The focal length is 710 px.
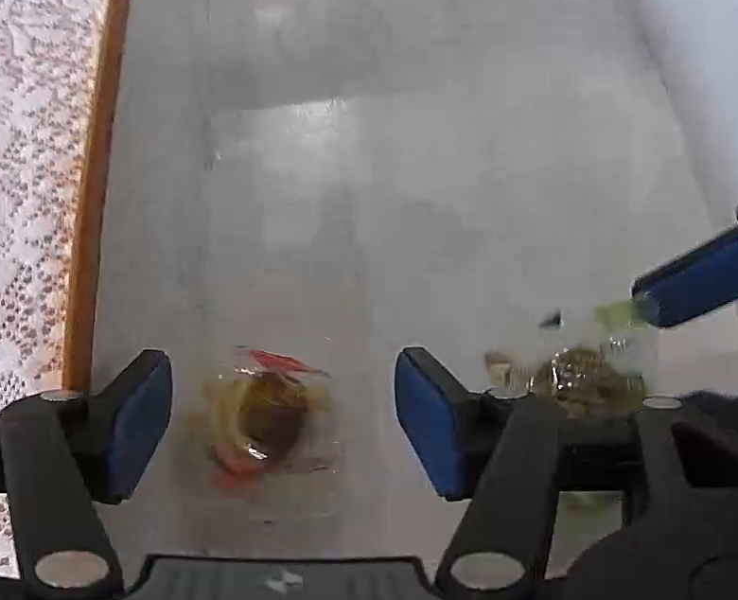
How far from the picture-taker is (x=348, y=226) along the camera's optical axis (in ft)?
0.900

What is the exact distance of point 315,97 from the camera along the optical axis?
297mm

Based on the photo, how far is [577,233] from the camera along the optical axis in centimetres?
27.1

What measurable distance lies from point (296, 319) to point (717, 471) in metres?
0.191

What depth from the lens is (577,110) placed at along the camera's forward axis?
0.292 metres

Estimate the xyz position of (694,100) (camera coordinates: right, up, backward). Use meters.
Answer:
(0.140, 0.078, -0.268)

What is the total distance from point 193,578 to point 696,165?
0.274 m

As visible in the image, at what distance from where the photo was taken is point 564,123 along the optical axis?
28.9cm

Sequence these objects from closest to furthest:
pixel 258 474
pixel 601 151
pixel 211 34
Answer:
pixel 258 474, pixel 601 151, pixel 211 34

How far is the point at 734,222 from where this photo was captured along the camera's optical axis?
0.824 feet

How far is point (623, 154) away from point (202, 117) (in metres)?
0.178

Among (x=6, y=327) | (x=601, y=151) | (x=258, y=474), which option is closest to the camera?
(x=258, y=474)

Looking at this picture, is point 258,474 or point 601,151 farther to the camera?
point 601,151

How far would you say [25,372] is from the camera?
255 millimetres

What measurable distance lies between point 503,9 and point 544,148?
0.079 metres

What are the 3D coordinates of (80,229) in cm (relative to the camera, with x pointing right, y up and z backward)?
(-6.4, 1.5, -14.7)

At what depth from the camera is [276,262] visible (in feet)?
0.883

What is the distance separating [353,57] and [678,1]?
5.84 inches

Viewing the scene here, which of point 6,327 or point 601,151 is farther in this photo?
point 601,151

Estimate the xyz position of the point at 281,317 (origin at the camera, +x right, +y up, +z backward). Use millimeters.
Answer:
(-32, -7, -261)

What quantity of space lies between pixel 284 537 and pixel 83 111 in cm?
20.9

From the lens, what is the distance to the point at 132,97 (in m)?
0.185

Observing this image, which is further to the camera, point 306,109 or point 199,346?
point 306,109
